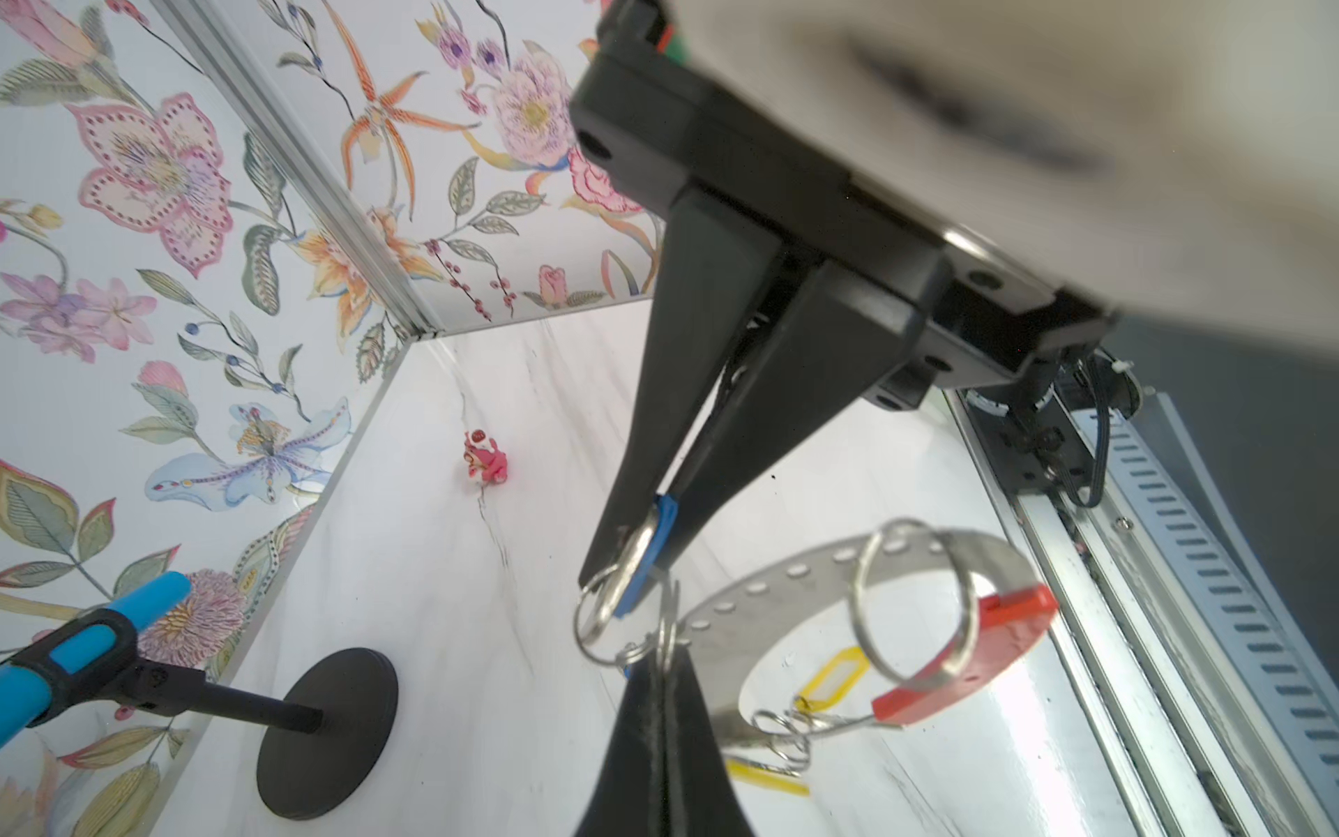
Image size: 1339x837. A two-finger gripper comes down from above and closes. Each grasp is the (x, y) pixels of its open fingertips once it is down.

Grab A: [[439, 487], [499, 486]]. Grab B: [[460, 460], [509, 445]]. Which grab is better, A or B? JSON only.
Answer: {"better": "B", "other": "misses"}

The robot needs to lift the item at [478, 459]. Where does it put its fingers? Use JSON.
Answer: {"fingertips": [[460, 461], [508, 451]]}

